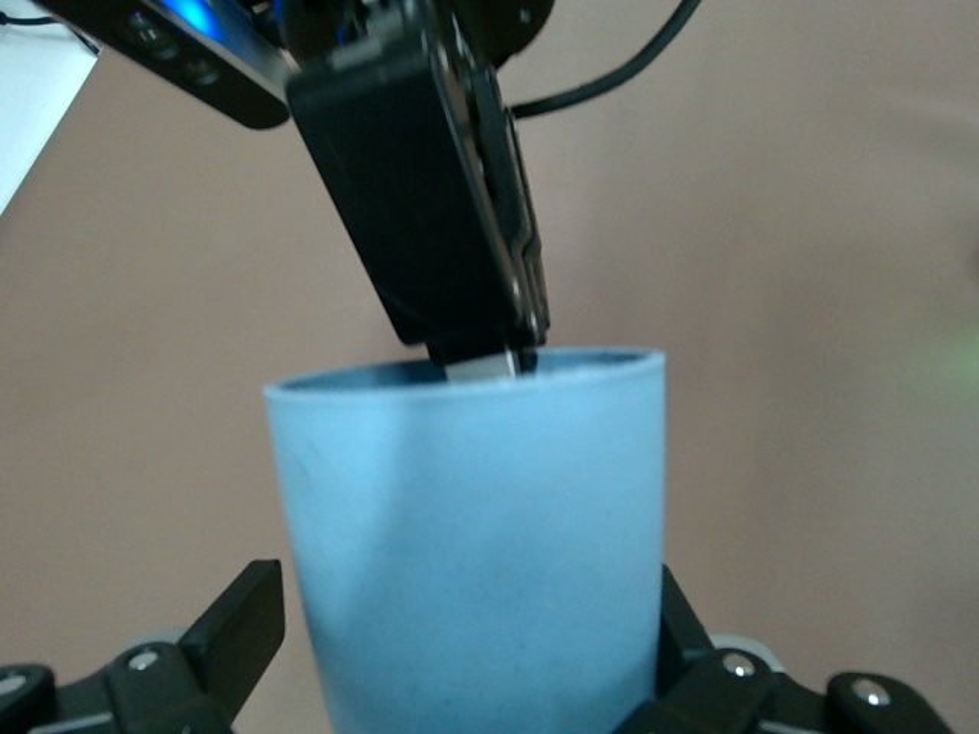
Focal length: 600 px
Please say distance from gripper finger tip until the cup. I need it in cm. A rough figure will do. 8 centimeters.
